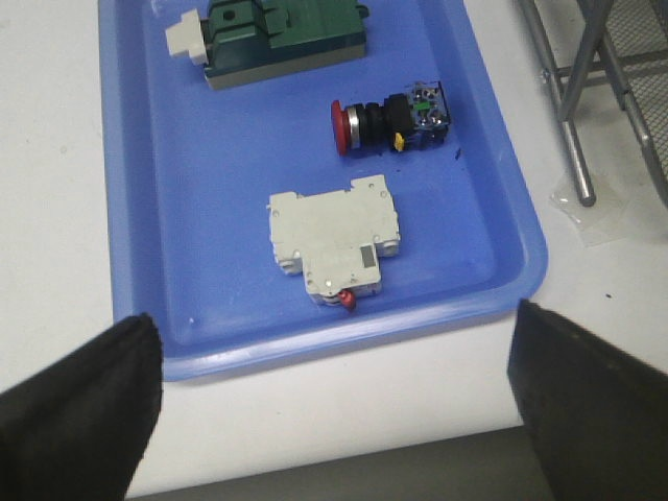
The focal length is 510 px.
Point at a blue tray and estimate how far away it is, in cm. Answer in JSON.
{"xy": [198, 157], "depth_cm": 37.6}
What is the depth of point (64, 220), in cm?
37.2
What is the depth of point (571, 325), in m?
0.09
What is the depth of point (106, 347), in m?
0.09
